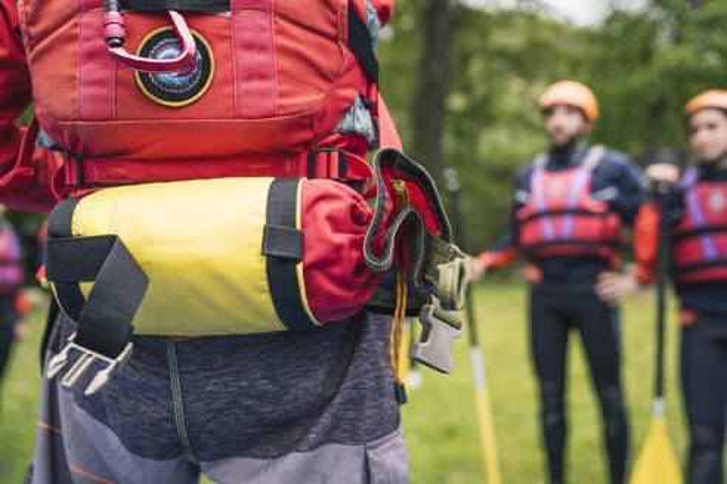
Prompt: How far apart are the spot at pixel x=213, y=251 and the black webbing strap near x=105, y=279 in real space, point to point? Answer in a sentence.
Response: Going straight from the spot at pixel x=213, y=251 to the black webbing strap near x=105, y=279 covers 11.3 cm.

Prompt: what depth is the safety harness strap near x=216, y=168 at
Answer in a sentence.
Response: The z-distance from the camera to the safety harness strap near x=216, y=168 is 109.6 cm.

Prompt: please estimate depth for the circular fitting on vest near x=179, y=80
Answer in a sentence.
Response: From the viewpoint of this photo, the circular fitting on vest near x=179, y=80 is 104.4 cm away.

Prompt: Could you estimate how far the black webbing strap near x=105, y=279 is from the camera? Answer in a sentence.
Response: The scene depth at the black webbing strap near x=105, y=279 is 100.3 cm.

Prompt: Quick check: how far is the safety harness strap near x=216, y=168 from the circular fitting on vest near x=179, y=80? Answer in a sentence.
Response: The circular fitting on vest near x=179, y=80 lies at a distance from the safety harness strap near x=216, y=168 of about 10.8 cm.

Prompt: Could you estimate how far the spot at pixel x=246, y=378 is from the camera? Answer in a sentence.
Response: As far as I can tell, the spot at pixel x=246, y=378 is 110.4 cm from the camera.

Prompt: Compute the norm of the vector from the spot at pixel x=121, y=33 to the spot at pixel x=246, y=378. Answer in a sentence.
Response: The distance of the spot at pixel x=121, y=33 from the spot at pixel x=246, y=378 is about 39.6 cm.

